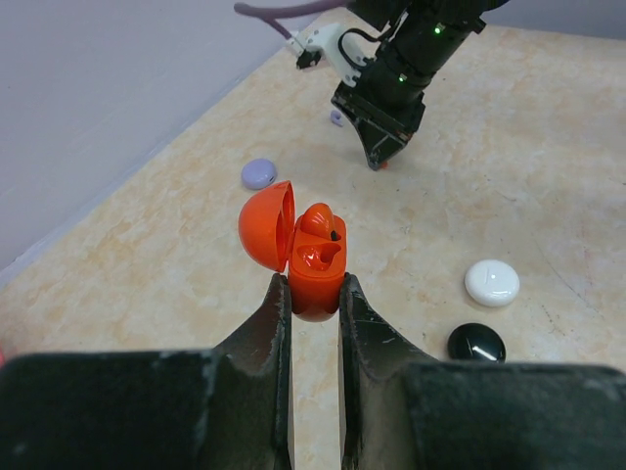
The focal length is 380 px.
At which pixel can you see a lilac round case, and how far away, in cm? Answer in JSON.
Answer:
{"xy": [258, 173], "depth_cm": 52.8}

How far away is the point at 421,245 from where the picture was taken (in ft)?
1.406

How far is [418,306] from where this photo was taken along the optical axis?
1.270 feet

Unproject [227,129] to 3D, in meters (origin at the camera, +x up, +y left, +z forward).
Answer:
(0.176, 0.151, 0.637)

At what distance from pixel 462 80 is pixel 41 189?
640mm

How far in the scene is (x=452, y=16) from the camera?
12.04 inches

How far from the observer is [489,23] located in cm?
66.2

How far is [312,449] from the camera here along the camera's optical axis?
1.089 ft

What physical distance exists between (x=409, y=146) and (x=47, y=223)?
54.1 cm

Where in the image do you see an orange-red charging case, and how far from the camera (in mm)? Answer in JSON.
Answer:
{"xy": [315, 266], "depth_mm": 131}

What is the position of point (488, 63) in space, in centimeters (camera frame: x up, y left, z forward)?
(27.0, -26.8, 59.4)

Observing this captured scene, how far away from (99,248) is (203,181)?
173mm

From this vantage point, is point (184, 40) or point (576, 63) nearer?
point (576, 63)

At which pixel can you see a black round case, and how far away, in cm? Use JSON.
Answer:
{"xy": [475, 343], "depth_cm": 33.4}

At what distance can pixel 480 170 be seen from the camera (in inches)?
18.59

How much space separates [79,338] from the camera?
0.452m

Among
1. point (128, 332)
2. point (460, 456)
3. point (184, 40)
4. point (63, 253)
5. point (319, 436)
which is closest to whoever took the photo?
point (460, 456)

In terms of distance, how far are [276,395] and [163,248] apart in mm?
491

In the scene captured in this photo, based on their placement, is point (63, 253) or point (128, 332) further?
point (63, 253)

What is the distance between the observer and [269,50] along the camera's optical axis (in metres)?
0.749
